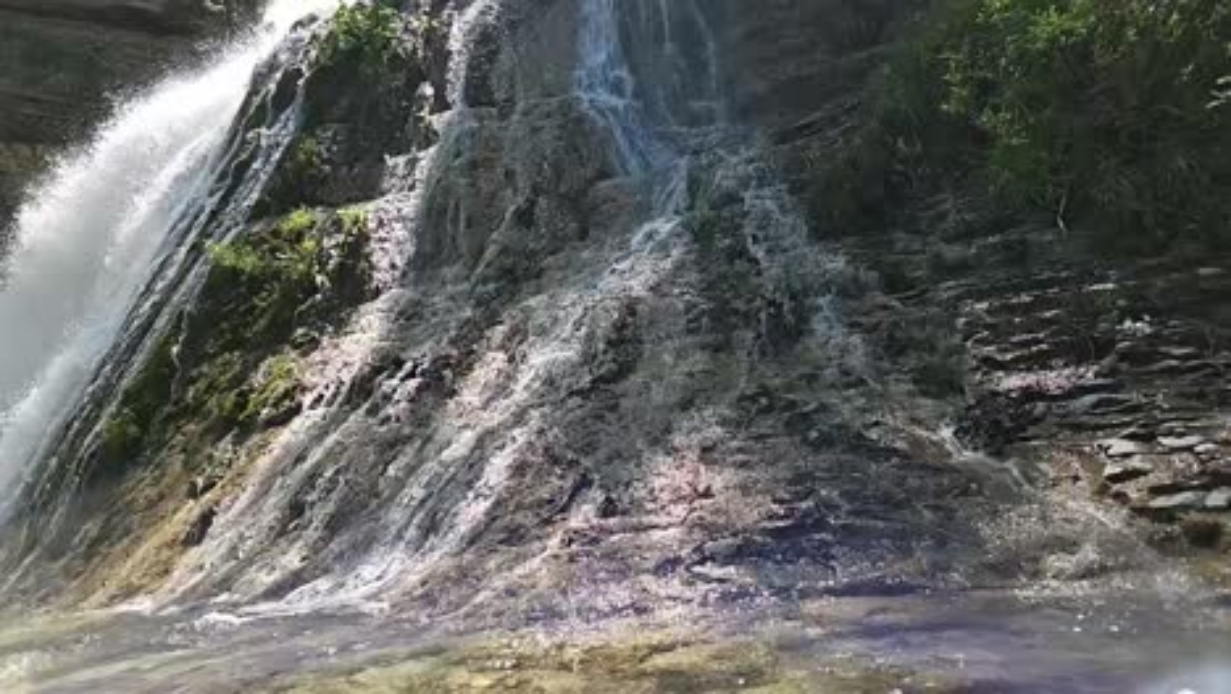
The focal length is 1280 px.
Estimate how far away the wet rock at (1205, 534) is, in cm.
649.2
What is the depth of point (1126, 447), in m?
7.445
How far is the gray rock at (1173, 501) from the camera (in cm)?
682.8
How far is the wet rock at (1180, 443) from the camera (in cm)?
724.8
